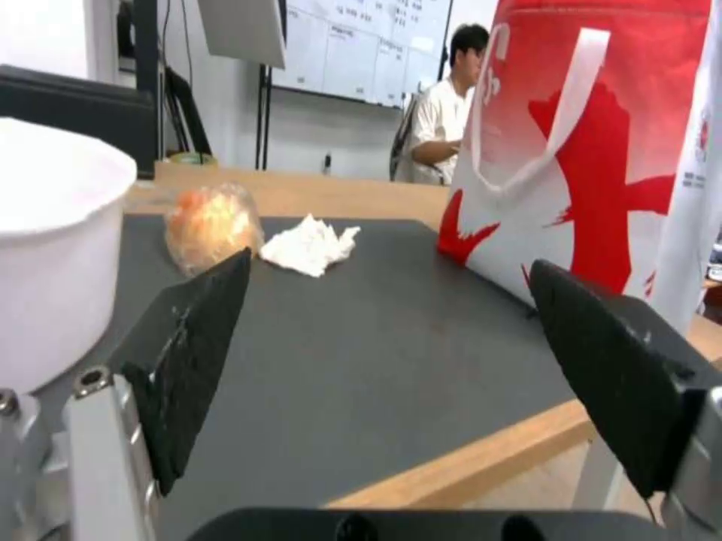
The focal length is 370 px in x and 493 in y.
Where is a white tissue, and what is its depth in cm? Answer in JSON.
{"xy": [304, 249], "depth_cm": 44.0}
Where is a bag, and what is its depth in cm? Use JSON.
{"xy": [587, 171], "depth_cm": 35.3}
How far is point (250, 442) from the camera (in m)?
0.227
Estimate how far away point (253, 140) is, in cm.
287.5
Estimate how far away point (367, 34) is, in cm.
291.4
